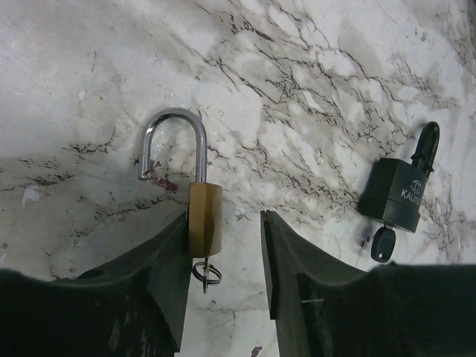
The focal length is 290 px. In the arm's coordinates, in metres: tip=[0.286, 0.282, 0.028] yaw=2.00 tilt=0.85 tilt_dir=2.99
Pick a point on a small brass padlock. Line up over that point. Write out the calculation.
Small brass padlock: at (205, 195)
Spot straight below the gripper: (228, 218)
Error right in the image ≈ -0.018 m
Error up in the image ≈ 0.017 m
Image right, in the arm's axes = (cos(yaw), sin(yaw)) = (cos(2.00), sin(2.00)) = (-0.416, 0.909)
Image up, in the arm's axes = (-sin(yaw), cos(yaw)) = (-0.909, -0.416)
Move = error right × image right + error up × image up = -0.018 × (-0.416, 0.909) + 0.017 × (-0.909, -0.416) = (-0.008, -0.023) m
Target = tip + move = (0.286, 0.282) + (-0.008, -0.023) = (0.278, 0.259) m
Length of the move = √((-0.008)² + (-0.023)²) = 0.024 m
Lined up already (within 0.02 m)? 0.024 ≥ 0.02, so no
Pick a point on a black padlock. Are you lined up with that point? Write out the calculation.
Black padlock: at (392, 197)
Spot straight below the gripper: (228, 218)
Error right in the image ≈ 0.134 m
Error up in the image ≈ -0.007 m, ignoring height (the point only appears above the landing spot because of the viewpoint)
Image right, in the arm's axes = (cos(yaw), sin(yaw)) = (cos(2.00), sin(2.00)) = (-0.416, 0.909)
Image up, in the arm's axes = (-sin(yaw), cos(yaw)) = (-0.909, -0.416)
Move = error right × image right + error up × image up = 0.134 × (-0.416, 0.909) + (-0.007) × (-0.909, -0.416) = (-0.049, 0.125) m
Target = tip + move = (0.286, 0.282) + (-0.049, 0.125) = (0.237, 0.407) m
Length of the move = √((-0.049)² + 0.125²) = 0.134 m
Lined up (within 0.02 m)? 0.134 ≥ 0.02, so no
